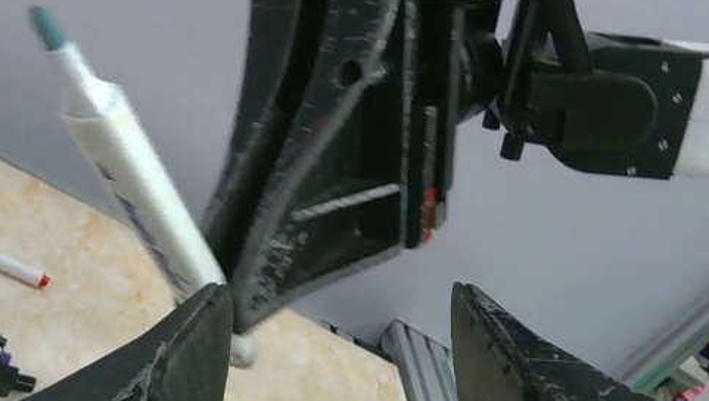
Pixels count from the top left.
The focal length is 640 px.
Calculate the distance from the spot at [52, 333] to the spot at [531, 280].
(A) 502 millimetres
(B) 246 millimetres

(A)

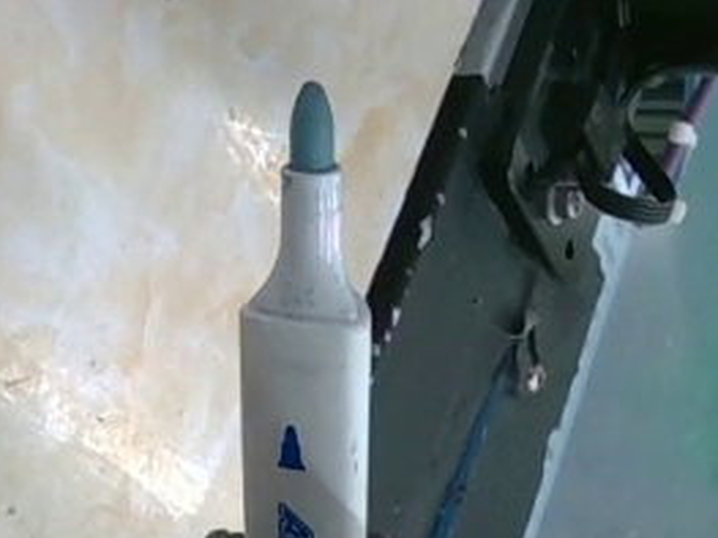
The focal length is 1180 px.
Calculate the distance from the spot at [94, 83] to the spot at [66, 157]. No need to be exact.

14 millimetres

